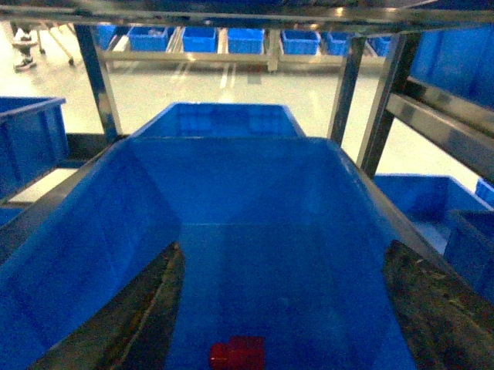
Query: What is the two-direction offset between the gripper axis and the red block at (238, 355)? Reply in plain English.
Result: It's 2.3 centimetres to the left and 22.5 centimetres down in the gripper's frame.
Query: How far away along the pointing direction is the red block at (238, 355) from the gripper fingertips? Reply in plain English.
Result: 10.8 centimetres along the approach axis.
